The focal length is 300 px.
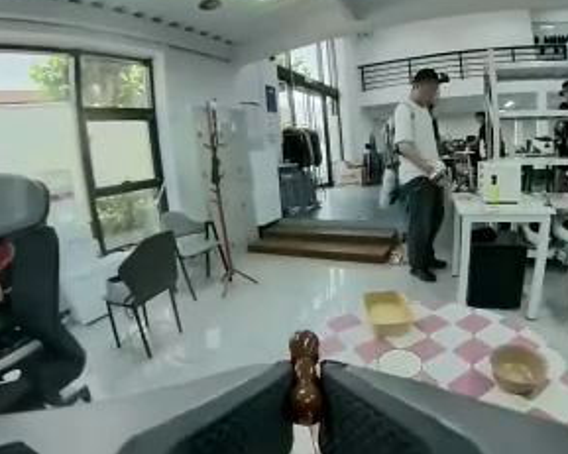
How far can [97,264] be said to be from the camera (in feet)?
7.697

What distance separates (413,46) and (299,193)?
4242 millimetres

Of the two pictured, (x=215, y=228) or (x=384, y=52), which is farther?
(x=384, y=52)

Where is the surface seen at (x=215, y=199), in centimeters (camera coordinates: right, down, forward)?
(-75.2, -29.5, 317.1)

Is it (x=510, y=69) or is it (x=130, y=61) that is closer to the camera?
(x=510, y=69)

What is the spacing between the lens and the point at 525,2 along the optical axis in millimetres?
1986

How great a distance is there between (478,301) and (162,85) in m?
3.785

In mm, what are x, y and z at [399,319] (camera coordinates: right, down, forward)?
(303, 248, 727)

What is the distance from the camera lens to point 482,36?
15.935ft

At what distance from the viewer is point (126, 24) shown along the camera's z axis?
8.215 feet

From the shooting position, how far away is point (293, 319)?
7.165 feet

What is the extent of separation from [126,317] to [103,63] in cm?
263.6

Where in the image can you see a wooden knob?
[309, 372]

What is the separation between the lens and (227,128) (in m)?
3.355

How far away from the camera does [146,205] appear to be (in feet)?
11.140

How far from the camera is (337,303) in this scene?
2.320 meters

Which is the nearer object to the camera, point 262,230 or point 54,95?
point 54,95

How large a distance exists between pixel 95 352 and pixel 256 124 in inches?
128.71
